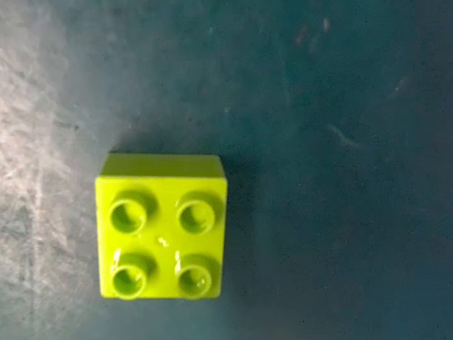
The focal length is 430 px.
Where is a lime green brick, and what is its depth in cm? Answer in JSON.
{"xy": [161, 196], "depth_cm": 10.3}
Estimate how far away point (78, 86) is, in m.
0.114
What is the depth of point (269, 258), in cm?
13.4
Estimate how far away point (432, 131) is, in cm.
12.2
